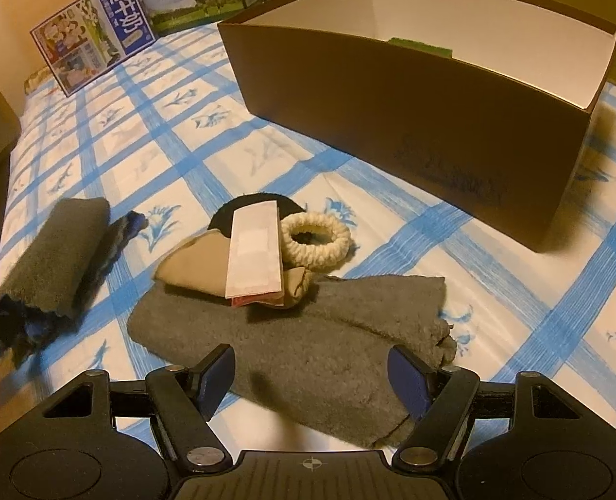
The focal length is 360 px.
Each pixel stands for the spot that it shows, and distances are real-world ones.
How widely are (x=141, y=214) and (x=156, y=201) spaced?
0.020m

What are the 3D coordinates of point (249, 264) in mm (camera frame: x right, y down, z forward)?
(-33, 8, 203)

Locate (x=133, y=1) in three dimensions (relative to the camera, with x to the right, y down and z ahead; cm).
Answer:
(-43.9, -63.2, 68.1)

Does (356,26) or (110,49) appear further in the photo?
(110,49)

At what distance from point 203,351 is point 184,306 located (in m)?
0.034

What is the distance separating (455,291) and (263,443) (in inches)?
5.94

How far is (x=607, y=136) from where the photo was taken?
27.3 centimetres

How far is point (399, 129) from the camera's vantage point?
248mm

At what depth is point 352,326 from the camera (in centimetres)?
18.8

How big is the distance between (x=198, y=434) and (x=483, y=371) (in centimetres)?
17.5

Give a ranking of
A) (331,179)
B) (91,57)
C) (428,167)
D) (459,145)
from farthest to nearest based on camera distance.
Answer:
1. (91,57)
2. (331,179)
3. (428,167)
4. (459,145)

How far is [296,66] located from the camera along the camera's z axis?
28.1cm

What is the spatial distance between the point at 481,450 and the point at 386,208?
230mm

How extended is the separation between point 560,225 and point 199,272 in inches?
10.26

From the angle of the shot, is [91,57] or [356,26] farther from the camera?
[91,57]

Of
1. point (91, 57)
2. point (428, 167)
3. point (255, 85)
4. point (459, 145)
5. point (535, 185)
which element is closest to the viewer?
point (535, 185)

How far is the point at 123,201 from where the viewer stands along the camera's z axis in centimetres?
35.8

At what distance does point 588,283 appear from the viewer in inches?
7.74

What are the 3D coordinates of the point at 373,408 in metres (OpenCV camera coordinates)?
(0.031, 0.075, 0.158)

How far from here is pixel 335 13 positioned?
1.319ft

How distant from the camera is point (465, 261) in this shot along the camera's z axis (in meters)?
0.230

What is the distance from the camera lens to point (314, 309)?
0.207 metres

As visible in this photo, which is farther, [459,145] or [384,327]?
[459,145]
